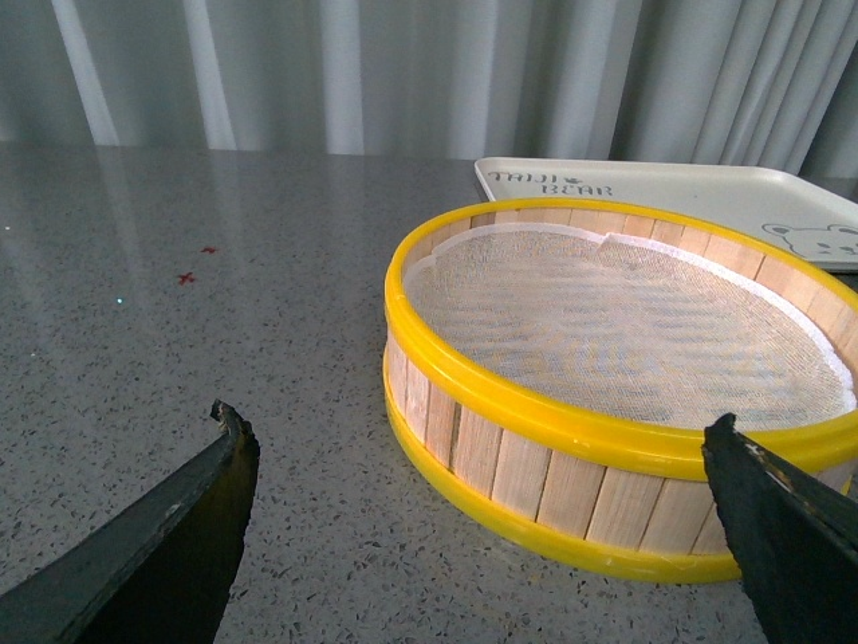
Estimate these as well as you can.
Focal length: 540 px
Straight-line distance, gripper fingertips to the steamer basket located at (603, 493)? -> approximately 9.4 centimetres
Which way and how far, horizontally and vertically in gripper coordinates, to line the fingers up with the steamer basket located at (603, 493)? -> right 4.9 centimetres, then down 6.5 centimetres
